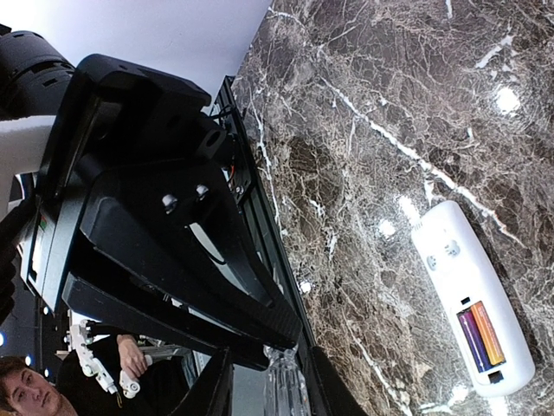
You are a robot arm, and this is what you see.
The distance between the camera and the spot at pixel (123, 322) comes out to 8.8 centimeters.
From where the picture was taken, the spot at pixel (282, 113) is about 40.5 centimeters away.
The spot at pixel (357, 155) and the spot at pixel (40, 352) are 569.3 centimeters apart.
